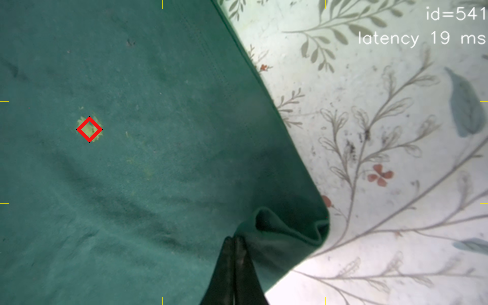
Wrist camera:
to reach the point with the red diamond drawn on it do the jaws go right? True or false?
false

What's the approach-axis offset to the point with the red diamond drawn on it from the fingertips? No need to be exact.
The fingertips would draw level with the point with the red diamond drawn on it after a forward move of 3 inches.

